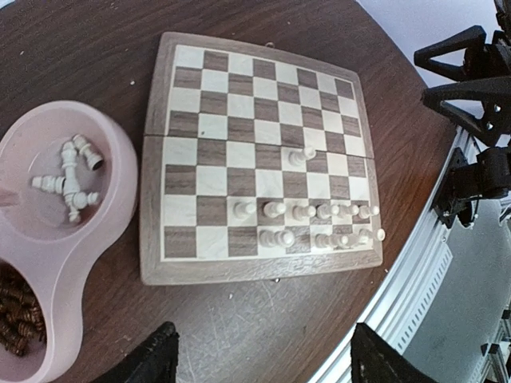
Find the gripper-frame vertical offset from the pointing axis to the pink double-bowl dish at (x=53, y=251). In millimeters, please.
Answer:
25 millimetres down.
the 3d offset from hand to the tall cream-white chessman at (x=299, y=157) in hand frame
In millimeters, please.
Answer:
37 millimetres to the right; 6 millimetres up; 231 millimetres forward.
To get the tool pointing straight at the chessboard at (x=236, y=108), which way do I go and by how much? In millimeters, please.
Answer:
33 millimetres to the left; 61 millimetres up.
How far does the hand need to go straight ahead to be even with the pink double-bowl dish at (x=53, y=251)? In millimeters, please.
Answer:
76 millimetres.
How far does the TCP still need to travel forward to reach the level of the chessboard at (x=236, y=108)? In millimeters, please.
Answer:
237 millimetres.
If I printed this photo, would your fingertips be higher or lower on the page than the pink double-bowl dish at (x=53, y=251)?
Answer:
Lower.
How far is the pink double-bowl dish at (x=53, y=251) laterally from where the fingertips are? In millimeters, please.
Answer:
175 millimetres to the left.
